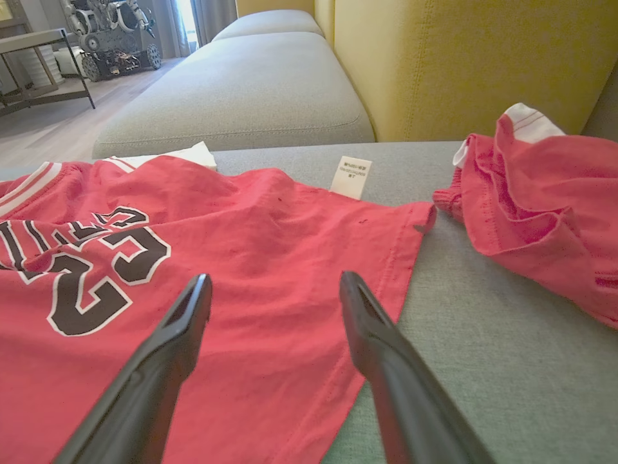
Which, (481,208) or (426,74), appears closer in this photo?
(481,208)

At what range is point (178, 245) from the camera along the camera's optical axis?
212mm

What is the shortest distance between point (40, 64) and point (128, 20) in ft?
2.737

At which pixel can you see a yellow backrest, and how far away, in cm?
[469, 58], 47.7 cm

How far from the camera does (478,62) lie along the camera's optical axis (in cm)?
47.9

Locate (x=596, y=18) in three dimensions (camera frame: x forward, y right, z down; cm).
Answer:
(44.9, 37.2, -27.6)

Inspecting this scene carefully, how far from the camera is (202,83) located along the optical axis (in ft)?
2.418

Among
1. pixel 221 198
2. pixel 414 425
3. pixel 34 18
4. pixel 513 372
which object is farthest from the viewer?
pixel 34 18

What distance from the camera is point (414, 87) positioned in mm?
513

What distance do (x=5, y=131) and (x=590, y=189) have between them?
258.3 centimetres

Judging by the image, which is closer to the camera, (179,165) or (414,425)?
(414,425)

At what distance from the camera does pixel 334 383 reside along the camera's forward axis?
0.153 m

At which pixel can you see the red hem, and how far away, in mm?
[336, 404], 147 mm

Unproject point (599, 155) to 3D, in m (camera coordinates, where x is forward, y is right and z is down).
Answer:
(0.225, 0.188, -0.049)

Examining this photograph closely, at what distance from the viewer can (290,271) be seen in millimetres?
207

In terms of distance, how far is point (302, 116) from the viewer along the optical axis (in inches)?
23.41

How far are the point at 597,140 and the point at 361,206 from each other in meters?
0.161

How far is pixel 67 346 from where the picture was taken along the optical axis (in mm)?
160

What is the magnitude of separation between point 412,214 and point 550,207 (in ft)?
0.253
